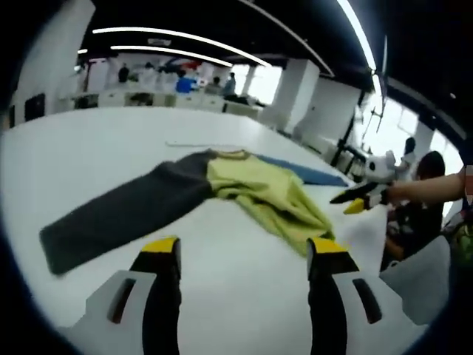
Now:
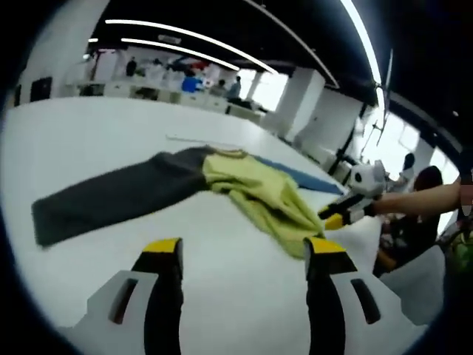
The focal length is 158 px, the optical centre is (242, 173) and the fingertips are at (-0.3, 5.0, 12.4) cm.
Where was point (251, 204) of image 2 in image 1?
[259, 208]
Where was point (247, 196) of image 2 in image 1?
[254, 200]
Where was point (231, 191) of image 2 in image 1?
[238, 197]
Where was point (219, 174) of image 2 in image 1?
[224, 180]
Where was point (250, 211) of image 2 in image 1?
[259, 215]
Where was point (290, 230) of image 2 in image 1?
[299, 230]
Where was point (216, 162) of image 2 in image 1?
[220, 167]
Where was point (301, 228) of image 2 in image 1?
[311, 227]
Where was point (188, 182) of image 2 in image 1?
[195, 191]
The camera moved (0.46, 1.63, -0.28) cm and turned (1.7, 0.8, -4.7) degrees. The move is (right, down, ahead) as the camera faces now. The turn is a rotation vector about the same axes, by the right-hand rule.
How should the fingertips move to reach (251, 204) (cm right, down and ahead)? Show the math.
Match in image 1: (259, 208)
Lens distortion: small
Corrected for the turn = (259, 208) rotated by (-1.7, -0.8, 4.7) degrees = (254, 214)
Parallax in y = 214 - 204 = 10 px
Pixels from centre = 214 - 173 = 41 px
Depth = (focal length × move down - pixels from centre × move ahead) / parallax = (158 × 1.63 - 41 × (-0.28)) / 10 = (257.54 - (-11.48)) / 10 = 269.02 / 10 = 26.9 cm
Right of the camera = (x - centre x) × depth / focal length = (251 - 242) × 26.9 / 158 = 1.5 cm
Down from the camera = (y - centre y) × depth / focal length = (204 - 173) × 26.9 / 158 = 5.3 cm
Offset = (right, down, depth) - fingertips = (1.5, 5.3, 26.9) - (-0.3, 5.0, 12.4) = (1.8, 0.3, 14.5) cm
Between the fingers? no
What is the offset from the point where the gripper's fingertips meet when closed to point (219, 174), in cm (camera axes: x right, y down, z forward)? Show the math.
Match in image 1: (224, 180)
Lens distortion: small
Corrected for the turn = (224, 180) rotated by (-1.7, -0.8, 4.7) degrees = (221, 183)
Parallax in y = 183 - 174 = 9 px, too small to triangulate
Depth ≈ 29.2 cm
Right of the camera ≈ -4.4 cm
Down from the camera ≈ 0.3 cm
Offset = (right, down, depth) - fingertips = (-4.4, 0.3, 29.2) - (-0.3, 5.0, 12.4) = (-4.1, -4.7, 16.8) cm
Between the fingers? no
